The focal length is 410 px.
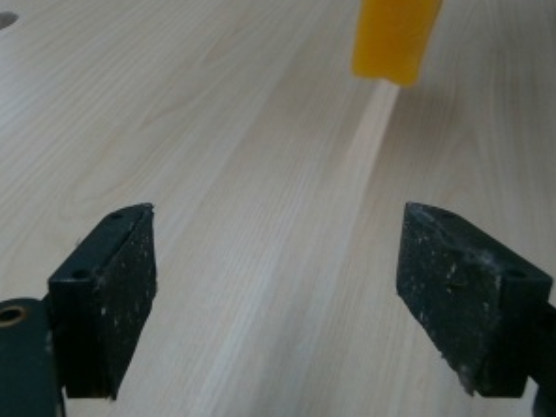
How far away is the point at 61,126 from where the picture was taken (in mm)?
277

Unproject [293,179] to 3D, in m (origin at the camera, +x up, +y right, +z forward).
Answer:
(0.017, 0.009, 0.238)

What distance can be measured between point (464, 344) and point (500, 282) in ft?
0.054

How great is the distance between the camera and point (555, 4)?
14.84 inches

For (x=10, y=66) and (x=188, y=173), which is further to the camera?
(x=10, y=66)

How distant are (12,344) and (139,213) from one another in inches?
1.60

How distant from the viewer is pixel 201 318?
0.182 meters

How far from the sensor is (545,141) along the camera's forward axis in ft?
0.841

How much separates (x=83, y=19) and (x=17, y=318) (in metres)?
0.420

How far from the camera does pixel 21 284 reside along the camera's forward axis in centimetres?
19.3

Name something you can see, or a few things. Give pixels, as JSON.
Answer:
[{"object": "orange block", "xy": [395, 21]}]

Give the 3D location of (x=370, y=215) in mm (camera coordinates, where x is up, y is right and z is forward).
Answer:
(-3, 48, 220)

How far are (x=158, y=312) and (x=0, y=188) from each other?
0.142 m

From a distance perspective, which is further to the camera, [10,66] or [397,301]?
[10,66]

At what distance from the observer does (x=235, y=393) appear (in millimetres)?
161

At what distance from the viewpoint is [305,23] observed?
36.8 cm

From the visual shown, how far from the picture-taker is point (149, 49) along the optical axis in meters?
0.346

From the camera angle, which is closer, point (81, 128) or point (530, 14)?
point (81, 128)
